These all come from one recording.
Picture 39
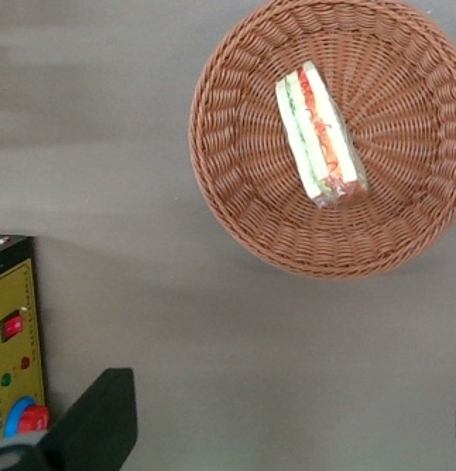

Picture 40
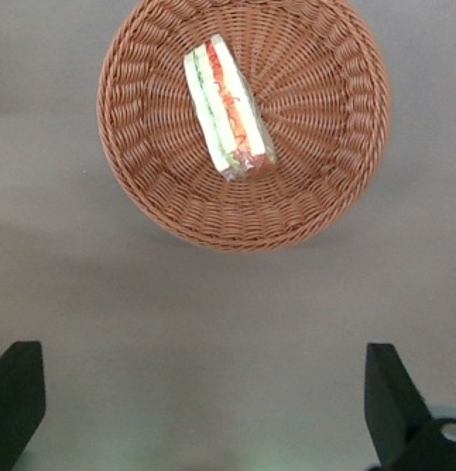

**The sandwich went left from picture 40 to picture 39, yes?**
No.

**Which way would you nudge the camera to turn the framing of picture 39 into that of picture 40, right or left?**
Right.

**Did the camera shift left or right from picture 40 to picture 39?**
Left.

